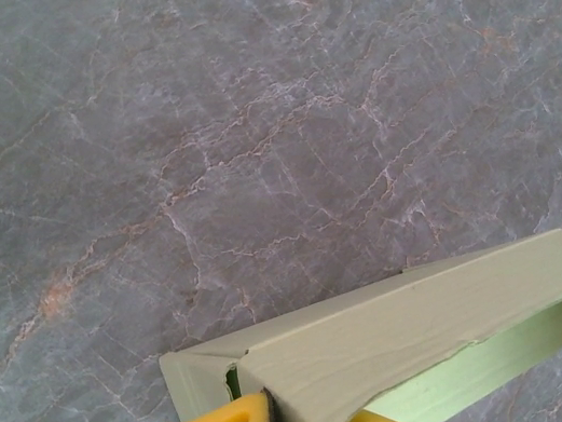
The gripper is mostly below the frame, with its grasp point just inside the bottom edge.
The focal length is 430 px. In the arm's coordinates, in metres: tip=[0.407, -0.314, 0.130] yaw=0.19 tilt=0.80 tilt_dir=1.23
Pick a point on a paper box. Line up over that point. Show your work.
Paper box: pixel (412, 345)
Going straight down, the gripper lands at: (201, 391)
Error right in the picture ≈ 0.025 m
Error up in the picture ≈ 0.015 m
Picture right, in the arm's axes = (cos(yaw), sin(yaw)) = (cos(0.19), sin(0.19)) = (0.982, 0.189)
Picture up, in the arm's axes = (-sin(yaw), cos(yaw)) = (-0.189, 0.982)
Move = error right × picture right + error up × picture up = 0.025 × (0.982, 0.189) + 0.015 × (-0.189, 0.982) = (0.022, 0.019) m
Goal = tip + move = (0.407, -0.314) + (0.022, 0.019) = (0.429, -0.295) m
Length of the move = √(0.022² + 0.019²) = 0.029 m
Lined up before the move (within 0.02 m)? 0.029 ≥ 0.02, so no
